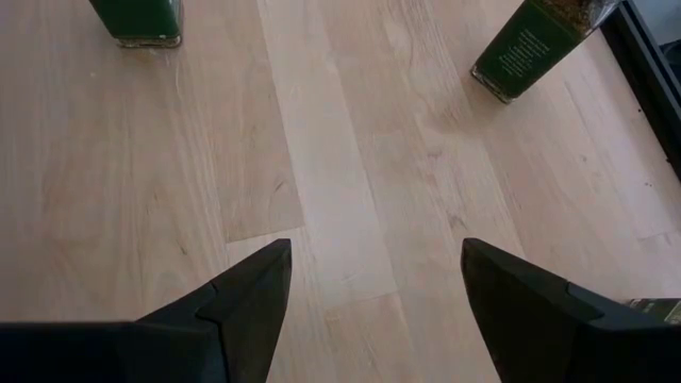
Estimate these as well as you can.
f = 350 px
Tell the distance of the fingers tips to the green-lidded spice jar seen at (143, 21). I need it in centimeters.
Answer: 20.7
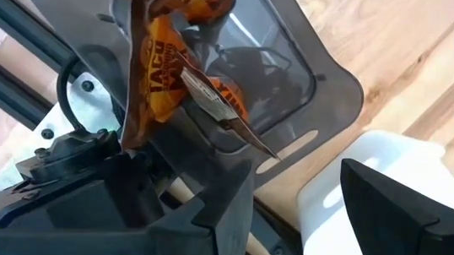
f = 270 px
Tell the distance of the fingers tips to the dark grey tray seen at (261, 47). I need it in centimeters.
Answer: 17.0
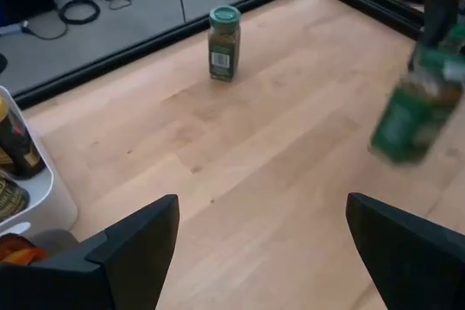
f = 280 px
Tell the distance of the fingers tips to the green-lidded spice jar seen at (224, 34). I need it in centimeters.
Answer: 36.0
